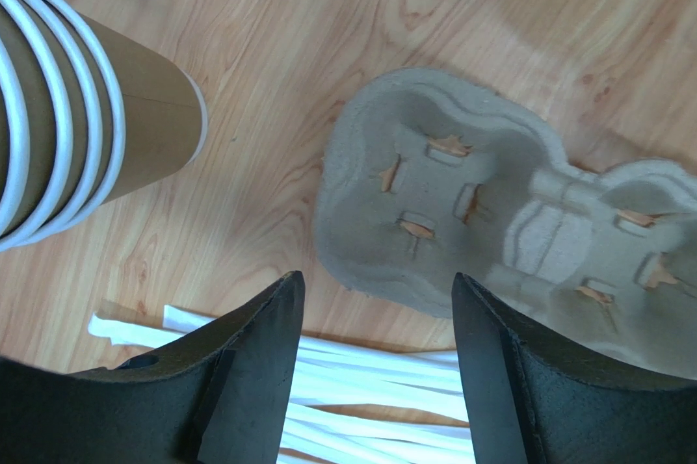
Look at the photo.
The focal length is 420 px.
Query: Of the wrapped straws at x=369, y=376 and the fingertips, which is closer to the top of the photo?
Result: The fingertips
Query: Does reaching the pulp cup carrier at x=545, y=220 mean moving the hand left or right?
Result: Right
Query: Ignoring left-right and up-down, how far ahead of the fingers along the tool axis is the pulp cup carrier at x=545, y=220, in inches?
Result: Approximately 1.7 in
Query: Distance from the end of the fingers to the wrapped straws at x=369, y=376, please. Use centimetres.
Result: Approximately 11.8 cm
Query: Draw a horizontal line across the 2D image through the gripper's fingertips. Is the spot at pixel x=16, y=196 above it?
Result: Yes
